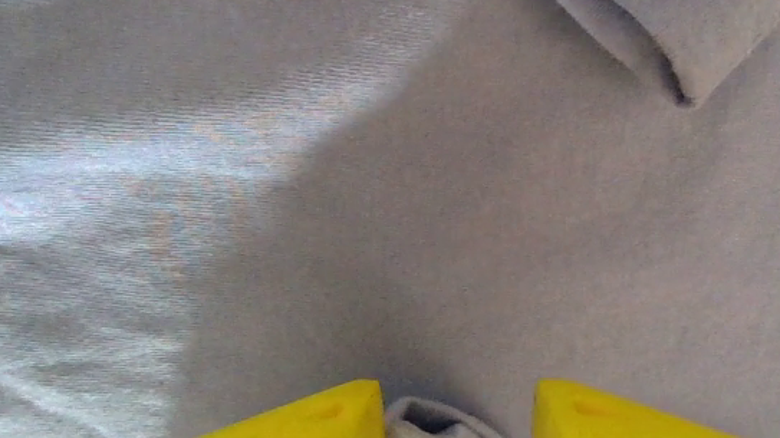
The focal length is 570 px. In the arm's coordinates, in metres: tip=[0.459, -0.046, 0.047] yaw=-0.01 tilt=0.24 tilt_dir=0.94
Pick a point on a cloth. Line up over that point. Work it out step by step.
Cloth: pixel (331, 127)
Where the gripper would land: (440, 336)
Offset right in the image ≈ -0.018 m
Offset up in the image ≈ 0.045 m
Image right, in the arm's axes = (cos(yaw), sin(yaw)) = (cos(-0.01), sin(-0.01)) = (1.000, -0.010)
Image up, in the arm's axes = (-sin(yaw), cos(yaw)) = (0.010, 1.000)
Move = offset right × image right + offset up × image up = -0.018 × (1.000, -0.010) + 0.045 × (0.010, 1.000) = (-0.018, 0.045) m
New position = tip + move = (0.459, -0.046) + (-0.018, 0.045) = (0.441, -0.001) m
Length of the move = √((-0.018)² + 0.045²) = 0.048 m
Lined up before moving (within 0.02 m)? 0.048 ≥ 0.02, so no
